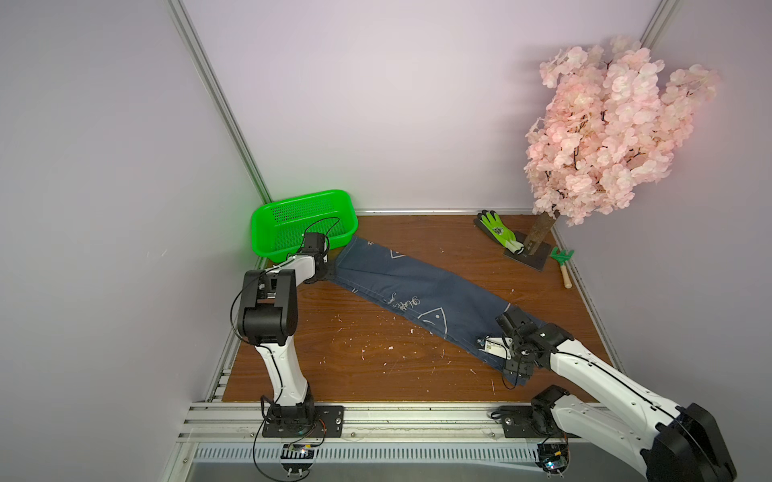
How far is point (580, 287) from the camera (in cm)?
105.3
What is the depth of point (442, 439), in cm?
73.0
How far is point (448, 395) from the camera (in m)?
0.79
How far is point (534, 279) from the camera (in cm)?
102.4
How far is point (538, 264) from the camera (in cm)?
106.1
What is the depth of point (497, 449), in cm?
71.5
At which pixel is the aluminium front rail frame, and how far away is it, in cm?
(372, 431), 74.3 cm
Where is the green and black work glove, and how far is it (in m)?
(506, 238), 1.118 m
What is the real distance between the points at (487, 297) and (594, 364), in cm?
46.1
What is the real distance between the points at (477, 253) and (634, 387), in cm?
66.0
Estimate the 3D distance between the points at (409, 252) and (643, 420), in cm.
77.0
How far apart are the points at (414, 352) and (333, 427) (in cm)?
28.4
